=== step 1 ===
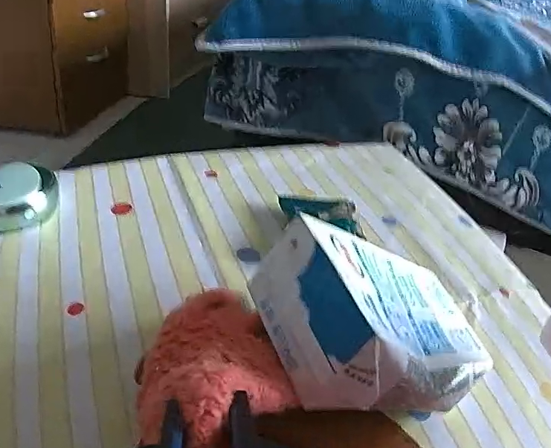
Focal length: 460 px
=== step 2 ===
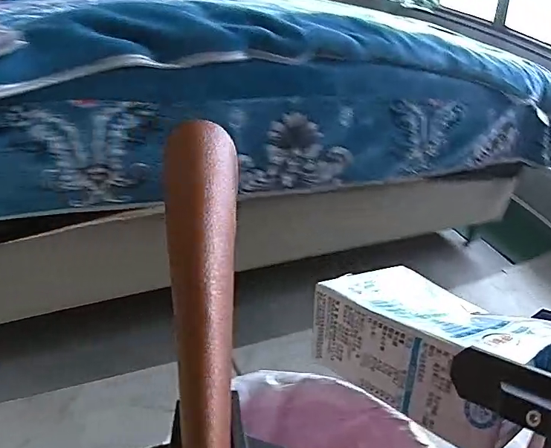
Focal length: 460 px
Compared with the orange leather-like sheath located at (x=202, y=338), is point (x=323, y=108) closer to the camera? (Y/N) N.
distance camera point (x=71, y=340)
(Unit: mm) About 762 mm.
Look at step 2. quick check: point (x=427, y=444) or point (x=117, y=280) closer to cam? Point (x=427, y=444).
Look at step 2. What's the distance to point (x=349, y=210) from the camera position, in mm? About 857 mm.
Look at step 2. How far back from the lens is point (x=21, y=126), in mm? About 459 mm.
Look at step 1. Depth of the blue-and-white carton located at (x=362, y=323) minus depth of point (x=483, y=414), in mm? About -72 mm.
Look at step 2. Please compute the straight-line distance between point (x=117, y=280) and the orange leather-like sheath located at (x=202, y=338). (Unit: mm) About 659 mm.
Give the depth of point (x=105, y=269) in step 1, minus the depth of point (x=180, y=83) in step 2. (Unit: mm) -283 mm.
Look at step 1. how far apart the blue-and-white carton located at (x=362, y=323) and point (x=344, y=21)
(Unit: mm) About 388 mm.
